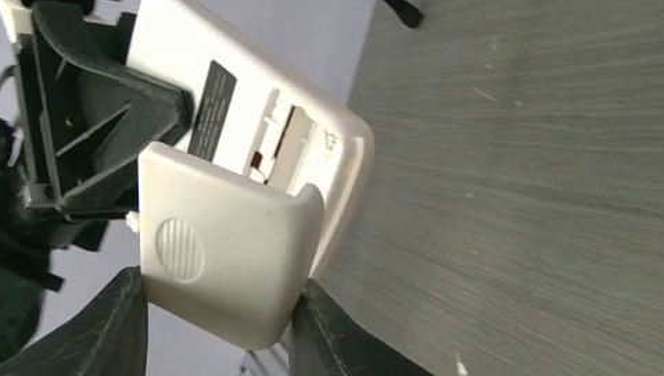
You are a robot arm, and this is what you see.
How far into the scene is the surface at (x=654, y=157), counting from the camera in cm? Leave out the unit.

34.2

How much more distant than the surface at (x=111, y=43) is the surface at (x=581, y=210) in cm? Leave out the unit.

9.8

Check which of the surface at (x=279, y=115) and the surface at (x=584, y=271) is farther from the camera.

surface at (x=584, y=271)

